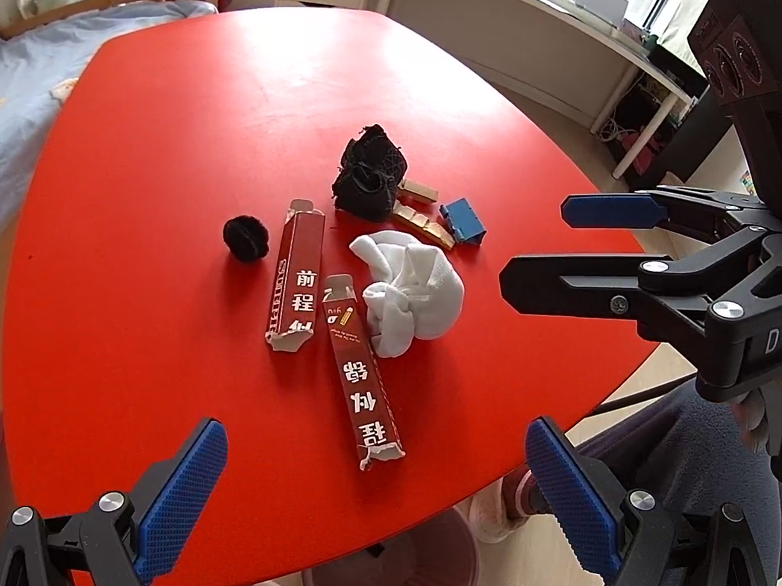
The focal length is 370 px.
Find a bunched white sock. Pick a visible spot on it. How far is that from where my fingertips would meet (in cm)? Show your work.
Where the fingertips would meet: pixel (376, 417), depth ≈ 13.1 cm
Bunched white sock: pixel (412, 293), depth ≈ 16.0 cm
Forward = object depth - fingertip depth = 16.0 - 13.1 = 2.9 cm
Right of the fingertips ≈ 1.6 cm
Down from the fingertips ≈ -4.7 cm
Straight-line distance = √(forward² + right² + down²) = √(2.9² + 1.6² + (-4.7)²) = 5.7 cm
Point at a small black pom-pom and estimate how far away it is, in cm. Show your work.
Position in the image: (246, 237)
Edge pixels: (228, 248), (266, 227)
Size in the image = √((266 - 228)² + (248 - 227)²) = 43 px
Physical size ≈ 2.2 cm
Distance from the camera = focal length · physical size / size in the image = 370 · 2.2 / 43 = 18.9 cm
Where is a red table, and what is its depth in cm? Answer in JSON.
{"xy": [144, 251], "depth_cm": 18.3}
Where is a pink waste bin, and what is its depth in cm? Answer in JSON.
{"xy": [391, 582], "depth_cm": 48.3}
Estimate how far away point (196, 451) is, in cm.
8.9
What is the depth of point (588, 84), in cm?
146.6
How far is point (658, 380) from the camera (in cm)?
89.4
